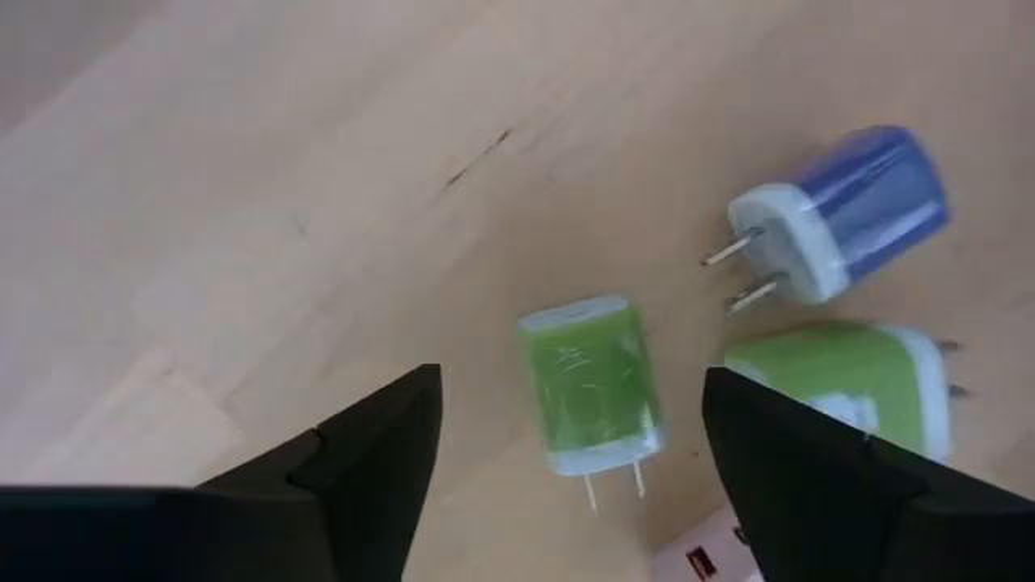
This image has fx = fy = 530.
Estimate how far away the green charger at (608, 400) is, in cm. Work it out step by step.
Actual size ≈ 2.9 cm
Endpoints: (540, 416), (654, 390)
Size in the image = sqrt((654 - 540)^2 + (416 - 390)^2) = 117 px
Depth = focal length * actual size / size in the image = 530 * 2.9 / 117 = 13.1 cm
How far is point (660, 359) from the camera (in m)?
0.150
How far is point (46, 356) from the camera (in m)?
0.137
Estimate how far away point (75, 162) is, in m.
0.131
